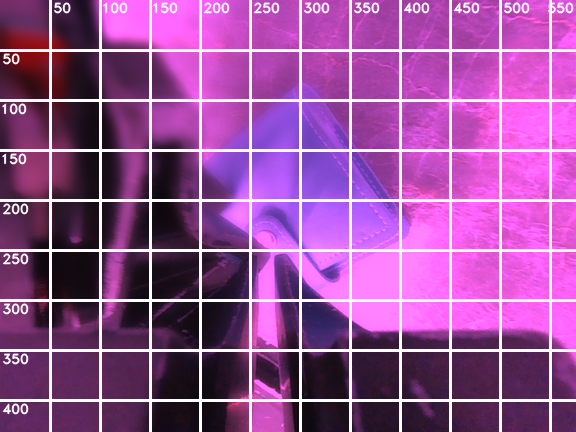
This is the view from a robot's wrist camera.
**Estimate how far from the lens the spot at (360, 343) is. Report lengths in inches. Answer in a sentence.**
The spot at (360, 343) lies at roughly 1.4 in from the camera.

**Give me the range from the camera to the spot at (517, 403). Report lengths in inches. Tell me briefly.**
The spot at (517, 403) sits 1.2 in from the camera.

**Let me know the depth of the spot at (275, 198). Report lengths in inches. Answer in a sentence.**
The distance between the lens and the spot at (275, 198) is 6.8 in.

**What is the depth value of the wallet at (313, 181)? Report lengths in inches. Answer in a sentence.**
The range from the camera to the wallet at (313, 181) is 6.4 in.

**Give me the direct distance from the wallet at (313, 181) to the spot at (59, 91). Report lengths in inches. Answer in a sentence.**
Between the wallet at (313, 181) and the spot at (59, 91), the distance is 4.2 in.

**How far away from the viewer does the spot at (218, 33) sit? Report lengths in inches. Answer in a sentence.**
The photo places the spot at (218, 33) at a depth of 6.8 in.

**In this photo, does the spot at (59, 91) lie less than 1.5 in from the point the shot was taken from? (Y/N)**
N

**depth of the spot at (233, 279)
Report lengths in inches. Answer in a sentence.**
The estimated depth of the spot at (233, 279) from the camera is 4.5 in.

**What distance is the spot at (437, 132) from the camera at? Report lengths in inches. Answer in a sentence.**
The z-distance from the camera to the spot at (437, 132) is 6.1 in.

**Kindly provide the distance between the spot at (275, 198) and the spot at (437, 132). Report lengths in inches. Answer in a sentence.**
The straight-line distance between the spot at (275, 198) and the spot at (437, 132) is 2.8 in.

